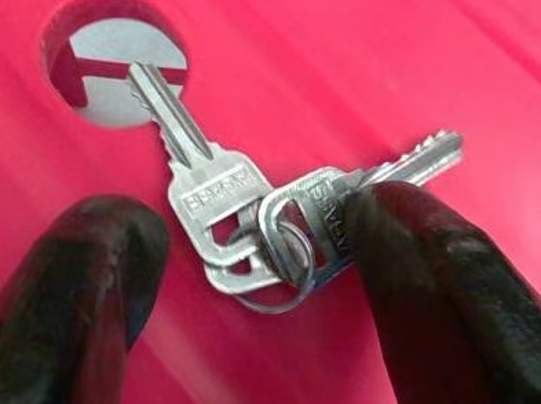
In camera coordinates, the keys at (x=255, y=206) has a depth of 11 cm.
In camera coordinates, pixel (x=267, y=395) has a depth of 10 cm.
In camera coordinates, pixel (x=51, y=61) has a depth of 12 cm.
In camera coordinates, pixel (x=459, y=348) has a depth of 6 cm.
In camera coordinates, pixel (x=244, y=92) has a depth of 12 cm.
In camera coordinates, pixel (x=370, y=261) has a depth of 9 cm.
